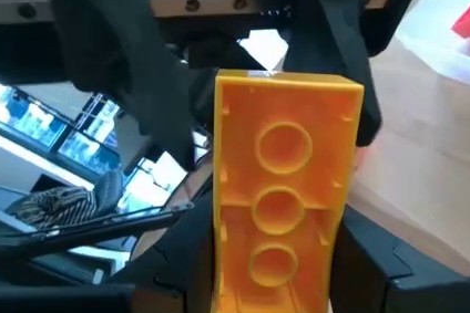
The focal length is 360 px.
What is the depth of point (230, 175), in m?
0.084
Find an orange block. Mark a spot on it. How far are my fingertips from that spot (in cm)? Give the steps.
Where the fingertips would meet: at (266, 215), depth ≈ 10.9 cm
Orange block: at (286, 114), depth ≈ 7.9 cm
Forward = object depth - fingertip depth = 7.9 - 10.9 = -3.0 cm
Right of the fingertips ≈ 0.2 cm
Down from the fingertips ≈ -2.7 cm
Total distance = √(forward² + right² + down²) = √((-3.0)² + 0.2² + (-2.7)²) = 4.0 cm
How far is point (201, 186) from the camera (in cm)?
63.8
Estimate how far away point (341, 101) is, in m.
0.077
